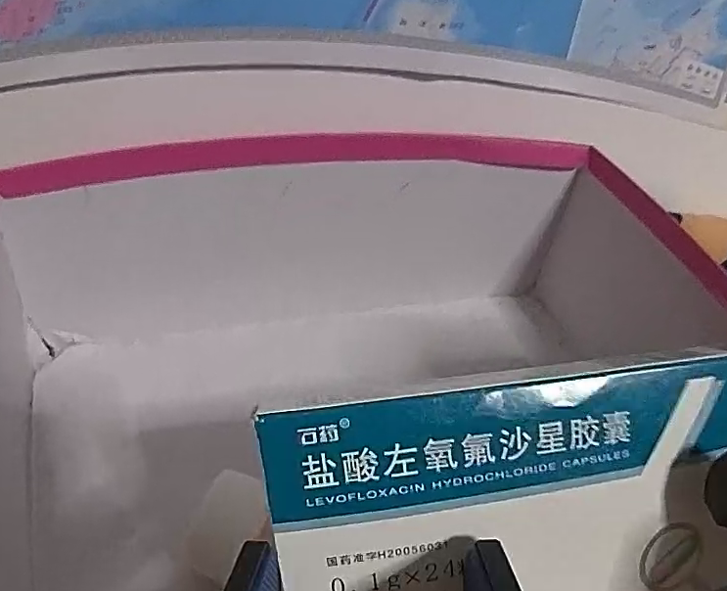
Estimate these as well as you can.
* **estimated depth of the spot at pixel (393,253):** 30.9 cm.
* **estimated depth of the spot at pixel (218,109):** 28.1 cm.
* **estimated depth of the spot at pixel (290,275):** 29.7 cm.
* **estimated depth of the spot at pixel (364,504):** 11.6 cm.
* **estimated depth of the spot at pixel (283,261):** 29.0 cm.
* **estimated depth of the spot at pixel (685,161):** 37.3 cm.
